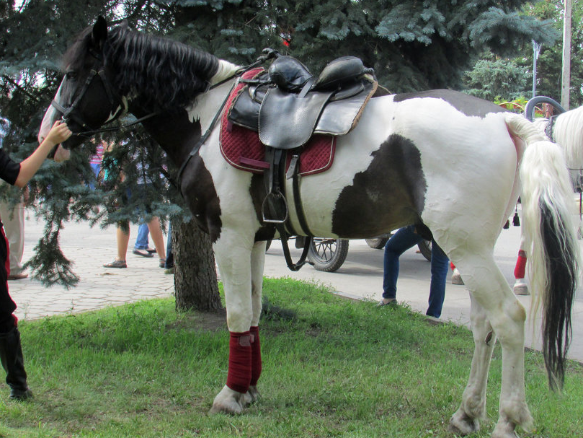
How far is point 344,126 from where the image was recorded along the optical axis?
11.2 ft

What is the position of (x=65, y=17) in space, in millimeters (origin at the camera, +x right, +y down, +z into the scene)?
(-1696, -1507, 4828)

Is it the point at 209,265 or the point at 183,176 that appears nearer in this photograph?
the point at 183,176

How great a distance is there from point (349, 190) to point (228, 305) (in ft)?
3.49

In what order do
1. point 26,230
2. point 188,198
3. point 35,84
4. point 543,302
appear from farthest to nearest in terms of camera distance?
point 26,230 > point 35,84 > point 188,198 > point 543,302

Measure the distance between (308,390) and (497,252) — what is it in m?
7.55

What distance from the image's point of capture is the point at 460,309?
724 centimetres

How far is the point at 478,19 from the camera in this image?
462 centimetres

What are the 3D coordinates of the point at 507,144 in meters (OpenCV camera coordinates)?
(1.12, -0.38, 3.31)

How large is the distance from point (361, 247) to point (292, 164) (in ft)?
26.7

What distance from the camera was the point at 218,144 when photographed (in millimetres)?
3808

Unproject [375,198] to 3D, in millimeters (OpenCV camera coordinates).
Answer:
(452, -113, 3483)

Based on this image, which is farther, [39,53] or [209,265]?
[209,265]

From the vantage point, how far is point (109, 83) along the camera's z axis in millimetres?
3930

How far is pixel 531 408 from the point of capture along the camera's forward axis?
3.94 meters

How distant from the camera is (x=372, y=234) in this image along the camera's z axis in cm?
372

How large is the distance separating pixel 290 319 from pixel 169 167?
6.59 feet

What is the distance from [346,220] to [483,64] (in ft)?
106

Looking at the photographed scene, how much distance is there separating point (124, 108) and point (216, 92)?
0.61m

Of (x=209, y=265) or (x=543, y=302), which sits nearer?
(x=543, y=302)

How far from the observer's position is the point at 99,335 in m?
5.52

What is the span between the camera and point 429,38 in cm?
466

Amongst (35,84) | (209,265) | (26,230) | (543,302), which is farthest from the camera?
(26,230)
